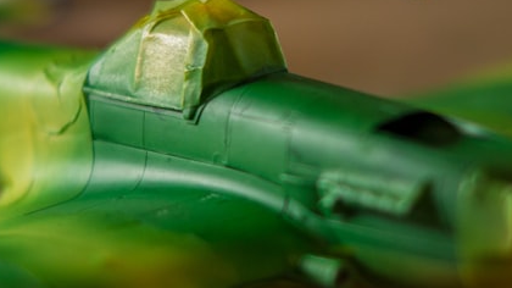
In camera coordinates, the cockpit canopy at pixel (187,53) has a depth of 0.386 m.
